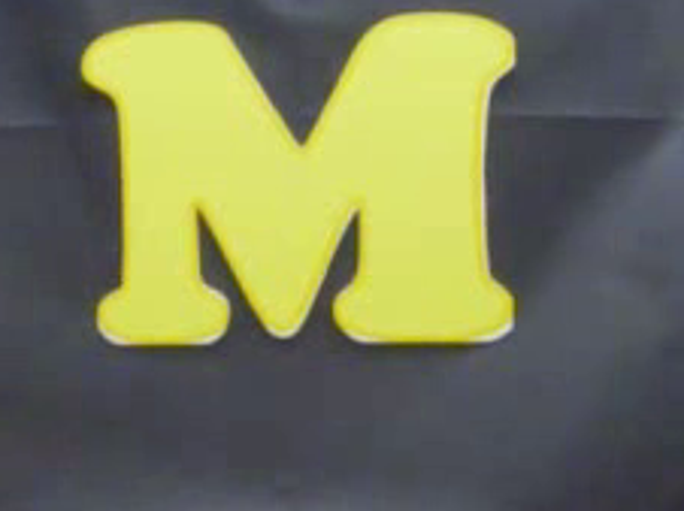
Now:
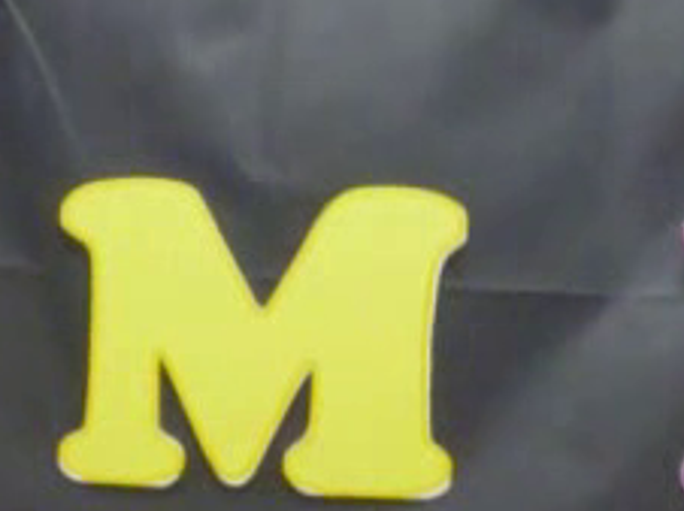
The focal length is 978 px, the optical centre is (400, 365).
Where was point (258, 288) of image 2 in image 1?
[296, 126]
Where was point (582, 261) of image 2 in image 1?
[640, 84]
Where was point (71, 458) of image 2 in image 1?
[111, 320]
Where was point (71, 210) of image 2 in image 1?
[93, 62]
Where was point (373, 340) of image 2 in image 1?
[422, 173]
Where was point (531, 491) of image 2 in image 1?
[599, 328]
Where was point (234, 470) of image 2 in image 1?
[282, 320]
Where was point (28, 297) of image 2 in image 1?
[56, 156]
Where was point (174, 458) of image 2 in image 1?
[218, 312]
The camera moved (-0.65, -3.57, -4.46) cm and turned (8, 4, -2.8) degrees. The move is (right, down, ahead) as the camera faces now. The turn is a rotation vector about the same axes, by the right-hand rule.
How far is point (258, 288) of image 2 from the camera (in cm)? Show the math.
Match in image 1: (296, 126)
Lens distortion: too large to triangulate
Depth by eye ≈ 74.9 cm
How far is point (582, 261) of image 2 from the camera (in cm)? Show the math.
Match in image 1: (640, 84)
Lens distortion: too large to triangulate
Depth by eye ≈ 76.4 cm
